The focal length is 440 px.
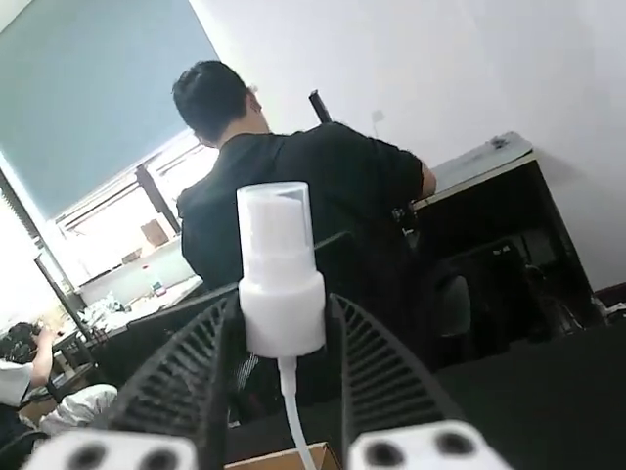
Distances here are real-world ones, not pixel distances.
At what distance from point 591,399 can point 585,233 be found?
136.5cm

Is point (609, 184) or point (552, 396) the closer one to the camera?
point (552, 396)

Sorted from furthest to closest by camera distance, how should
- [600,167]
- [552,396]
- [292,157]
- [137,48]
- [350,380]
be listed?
1. [137,48]
2. [600,167]
3. [292,157]
4. [552,396]
5. [350,380]

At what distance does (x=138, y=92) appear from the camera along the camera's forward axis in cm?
202.0

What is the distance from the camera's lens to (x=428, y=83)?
160.6 cm

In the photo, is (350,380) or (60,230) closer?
(350,380)

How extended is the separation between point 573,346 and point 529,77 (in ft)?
4.191

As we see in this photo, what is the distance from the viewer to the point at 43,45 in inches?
81.88

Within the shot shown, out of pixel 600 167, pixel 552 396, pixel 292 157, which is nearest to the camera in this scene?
pixel 552 396

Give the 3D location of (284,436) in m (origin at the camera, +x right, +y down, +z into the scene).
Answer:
(-0.047, 0.259, 0.571)

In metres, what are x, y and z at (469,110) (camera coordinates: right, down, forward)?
(0.534, -0.450, 1.592)

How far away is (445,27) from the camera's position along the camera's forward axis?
1520 mm

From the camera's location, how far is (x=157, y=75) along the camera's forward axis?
196.5 cm

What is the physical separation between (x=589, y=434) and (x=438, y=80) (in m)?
1.450

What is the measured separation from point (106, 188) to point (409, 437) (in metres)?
2.461

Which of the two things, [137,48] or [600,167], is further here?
[137,48]

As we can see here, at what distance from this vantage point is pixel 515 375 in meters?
0.444

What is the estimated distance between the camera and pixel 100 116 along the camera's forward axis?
2122 mm

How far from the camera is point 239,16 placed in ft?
5.668

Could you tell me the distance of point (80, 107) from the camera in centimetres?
213.5

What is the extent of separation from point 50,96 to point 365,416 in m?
2.570

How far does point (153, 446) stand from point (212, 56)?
198.8 centimetres

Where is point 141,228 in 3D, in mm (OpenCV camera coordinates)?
(-914, -34, 2257)
